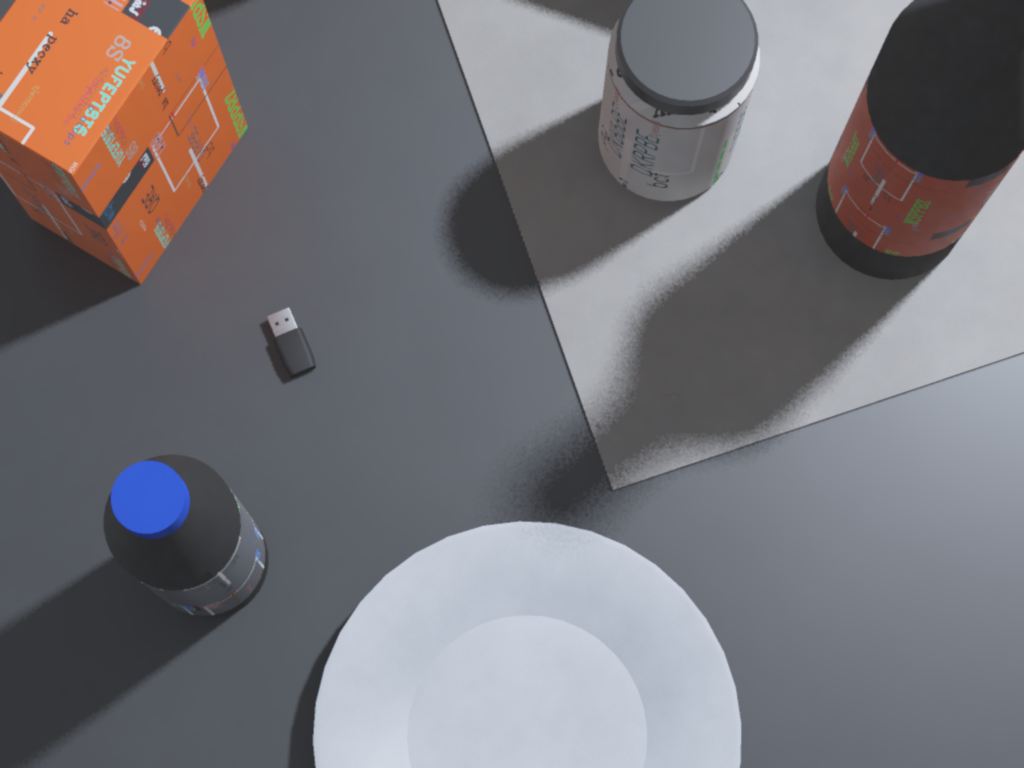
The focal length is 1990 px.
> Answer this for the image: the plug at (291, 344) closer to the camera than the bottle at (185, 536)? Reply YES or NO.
NO
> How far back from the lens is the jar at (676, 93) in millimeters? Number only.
894
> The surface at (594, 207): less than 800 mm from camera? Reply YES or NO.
NO
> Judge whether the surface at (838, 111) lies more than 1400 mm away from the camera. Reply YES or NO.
NO
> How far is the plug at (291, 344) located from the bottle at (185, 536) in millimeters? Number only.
186
